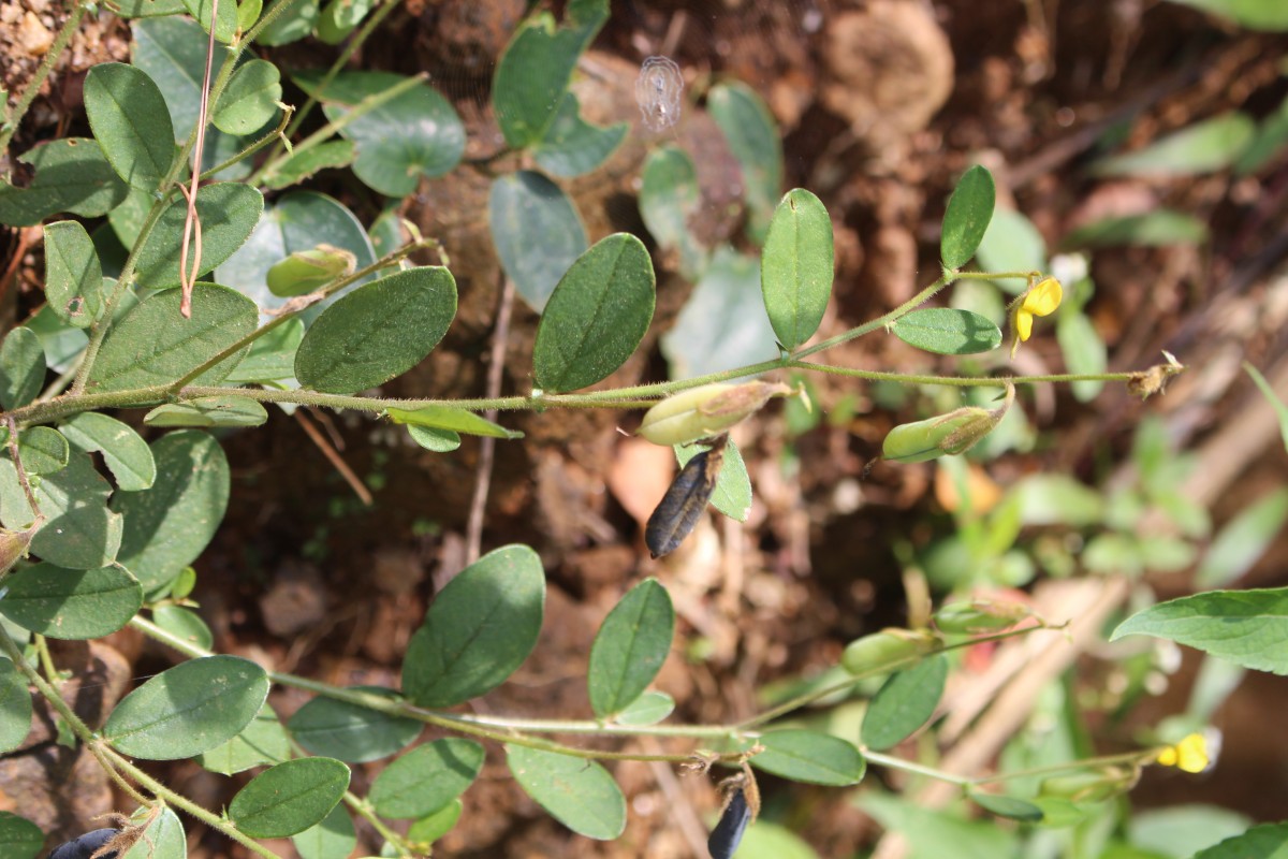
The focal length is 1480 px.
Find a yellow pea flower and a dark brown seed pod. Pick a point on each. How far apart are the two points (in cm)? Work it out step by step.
Yellow pea flower: at (1035, 307), depth: about 21.4 cm
Dark brown seed pod: at (684, 501), depth: about 19.9 cm
Difference across the image: about 5.8 cm
Depth difference = 21.4 - 19.9 = 1.5 cm
Distance = sqrt(difference across the image^2 + depth difference^2) = sqrt(5.8^2 + 1.5^2) = 6.0 cm
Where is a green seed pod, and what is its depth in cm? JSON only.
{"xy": [706, 411], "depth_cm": 19.0}
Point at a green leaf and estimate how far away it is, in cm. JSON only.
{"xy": [173, 339], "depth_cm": 20.2}
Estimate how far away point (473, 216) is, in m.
0.279
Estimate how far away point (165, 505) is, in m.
0.228
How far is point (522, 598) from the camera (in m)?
0.241
